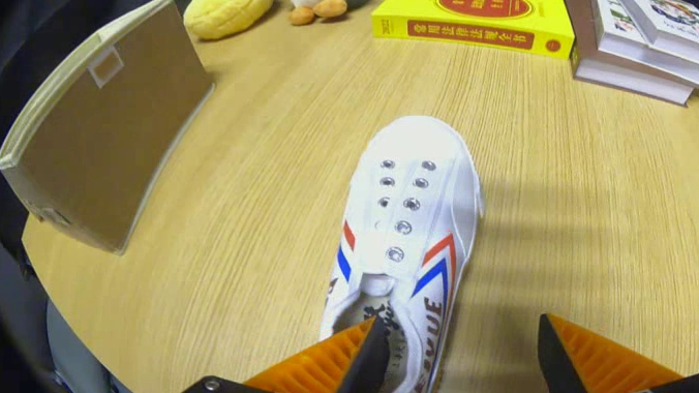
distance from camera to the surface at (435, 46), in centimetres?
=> 38.1cm
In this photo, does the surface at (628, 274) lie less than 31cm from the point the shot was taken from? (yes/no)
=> yes
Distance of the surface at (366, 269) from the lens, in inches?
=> 6.9in
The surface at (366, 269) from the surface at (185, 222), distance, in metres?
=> 0.209m
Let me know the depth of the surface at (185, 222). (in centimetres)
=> 29.8cm
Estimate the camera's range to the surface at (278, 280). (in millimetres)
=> 242mm
